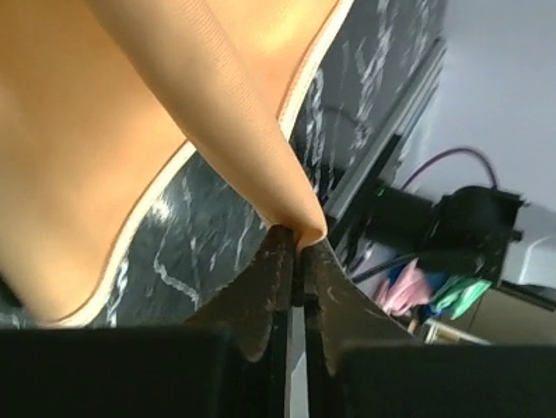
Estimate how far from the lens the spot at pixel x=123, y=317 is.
about 22.5 cm
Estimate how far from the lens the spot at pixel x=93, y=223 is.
about 16.3 cm
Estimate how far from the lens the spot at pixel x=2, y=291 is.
about 16.1 cm
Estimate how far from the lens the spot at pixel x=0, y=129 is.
about 12.9 cm
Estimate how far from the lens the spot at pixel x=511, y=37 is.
about 66.2 cm
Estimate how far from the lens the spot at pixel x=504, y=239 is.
about 47.1 cm
